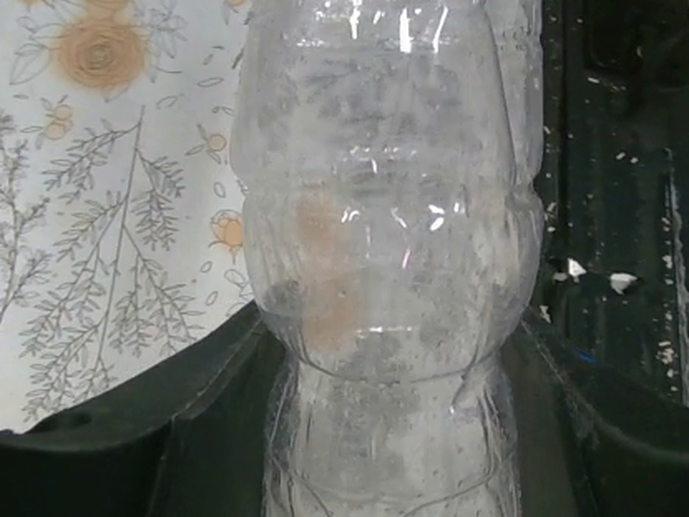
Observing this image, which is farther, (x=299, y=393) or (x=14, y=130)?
(x=14, y=130)

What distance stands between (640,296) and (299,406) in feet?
0.95

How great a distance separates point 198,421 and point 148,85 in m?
0.29

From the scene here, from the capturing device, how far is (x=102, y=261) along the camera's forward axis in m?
0.31

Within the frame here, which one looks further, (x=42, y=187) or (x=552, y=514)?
(x=42, y=187)

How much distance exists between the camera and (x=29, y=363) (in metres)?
0.30

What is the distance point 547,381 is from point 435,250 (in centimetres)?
2.4

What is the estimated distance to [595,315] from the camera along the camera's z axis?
1.100 feet

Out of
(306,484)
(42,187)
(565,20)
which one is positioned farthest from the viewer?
(565,20)

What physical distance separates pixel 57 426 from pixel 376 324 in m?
0.04

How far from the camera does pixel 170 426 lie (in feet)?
0.25

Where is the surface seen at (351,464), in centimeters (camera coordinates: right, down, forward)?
(0.1, 3.1, 9.9)

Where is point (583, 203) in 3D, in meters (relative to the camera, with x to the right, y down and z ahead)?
(0.134, -0.030, 0.352)

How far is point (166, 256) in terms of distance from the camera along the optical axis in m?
0.32

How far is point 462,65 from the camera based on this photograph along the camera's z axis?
94 millimetres

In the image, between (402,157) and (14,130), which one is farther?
(14,130)

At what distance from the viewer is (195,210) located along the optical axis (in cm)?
32.3

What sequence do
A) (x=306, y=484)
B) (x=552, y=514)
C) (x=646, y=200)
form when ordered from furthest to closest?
1. (x=646, y=200)
2. (x=306, y=484)
3. (x=552, y=514)

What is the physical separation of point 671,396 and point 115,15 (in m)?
0.35

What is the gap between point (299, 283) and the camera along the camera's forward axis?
0.10 meters

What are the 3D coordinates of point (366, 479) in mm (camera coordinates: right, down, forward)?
(3, 33, 99)

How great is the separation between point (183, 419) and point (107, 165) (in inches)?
10.69

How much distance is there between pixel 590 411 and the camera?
78 millimetres
